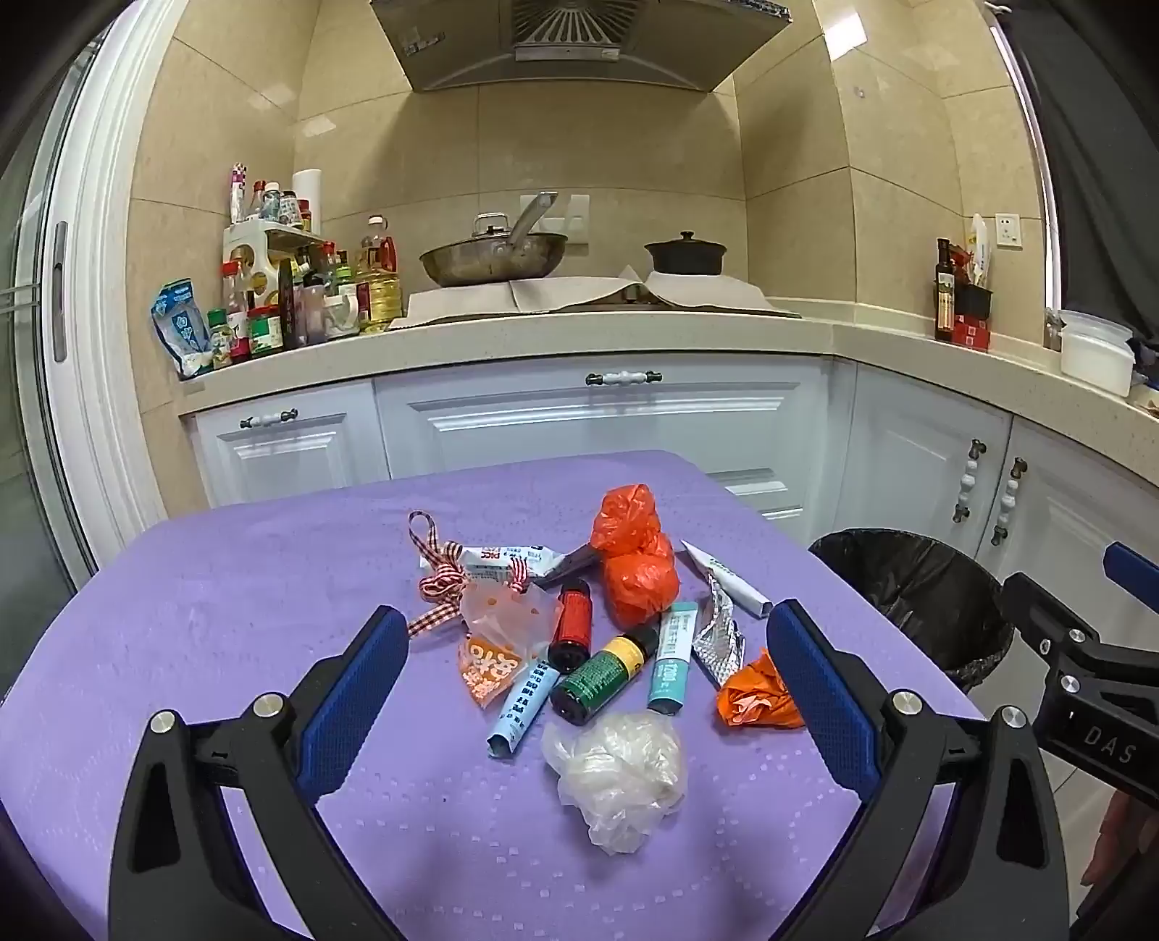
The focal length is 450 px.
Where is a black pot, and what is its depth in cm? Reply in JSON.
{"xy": [681, 256], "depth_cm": 85.6}
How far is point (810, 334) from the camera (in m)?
0.68
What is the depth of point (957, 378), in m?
0.42
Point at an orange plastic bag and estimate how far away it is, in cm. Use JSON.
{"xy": [642, 583], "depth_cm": 25.1}
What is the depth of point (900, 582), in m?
0.47
